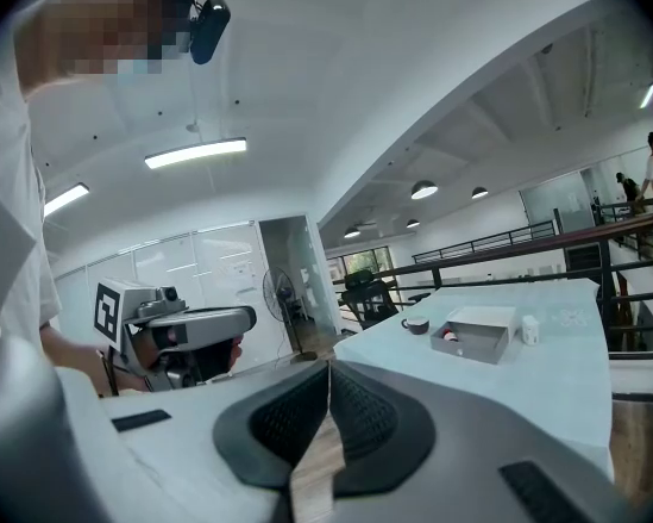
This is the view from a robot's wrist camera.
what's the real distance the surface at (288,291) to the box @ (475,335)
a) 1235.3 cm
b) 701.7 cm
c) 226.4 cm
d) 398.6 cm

c)

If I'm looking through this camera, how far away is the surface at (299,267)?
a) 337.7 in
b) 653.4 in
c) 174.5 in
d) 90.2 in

c)

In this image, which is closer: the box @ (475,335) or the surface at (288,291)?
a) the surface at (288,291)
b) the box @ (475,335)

b)

